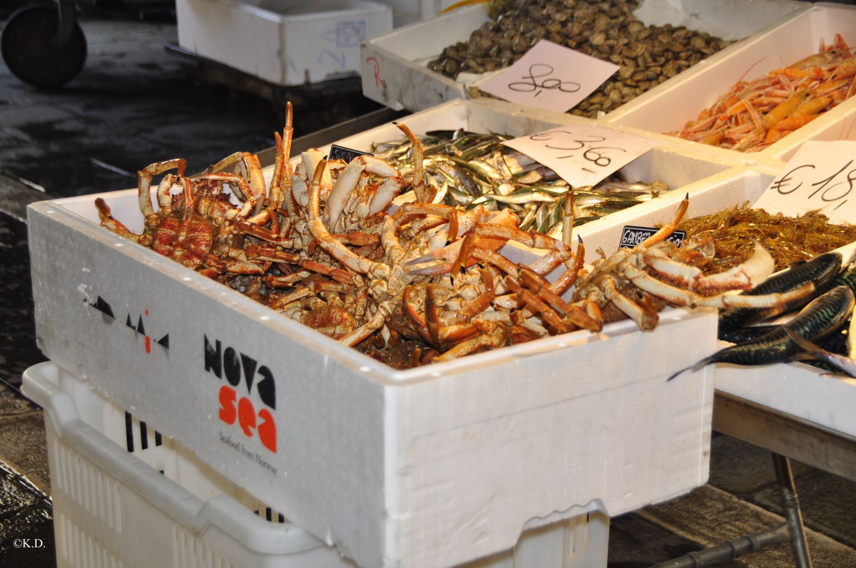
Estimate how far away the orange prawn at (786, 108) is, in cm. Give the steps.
Edge pixels: (762, 126), (805, 93)
Real span ≈ 18.5 cm
Span in pixels = √((805 - 762)² + (126 - 93)²) = 54 px
Focal length ≈ 970 px
Depth = focal length · real span / span in pixels = 970 · 18.5 / 54 = 332.3 cm
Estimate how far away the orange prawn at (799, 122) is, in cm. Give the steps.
Edge pixels: (780, 131), (821, 114)
Real span ≈ 14.5 cm
Span in pixels = √((821 - 780)² + (131 - 114)²) = 44 px
Depth = focal length · real span / span in pixels = 970 · 14.5 / 44 = 319.7 cm
